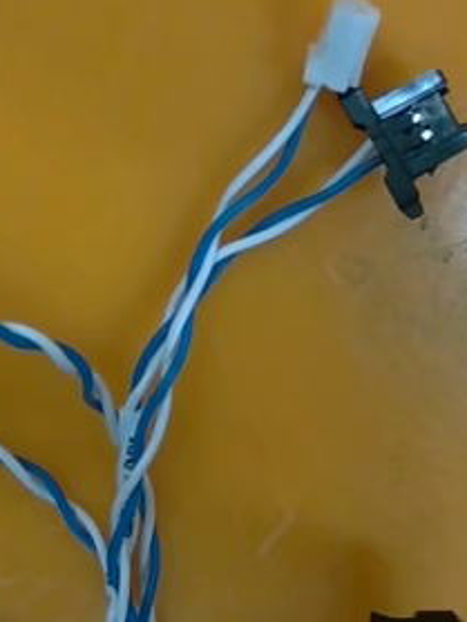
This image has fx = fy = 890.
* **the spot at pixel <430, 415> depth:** 10.6 centimeters
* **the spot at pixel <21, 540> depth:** 10.2 centimeters
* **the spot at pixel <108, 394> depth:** 9.6 centimeters
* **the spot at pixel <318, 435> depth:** 10.5 centimeters
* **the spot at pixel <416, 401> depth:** 10.5 centimeters
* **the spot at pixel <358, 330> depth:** 10.1 centimeters
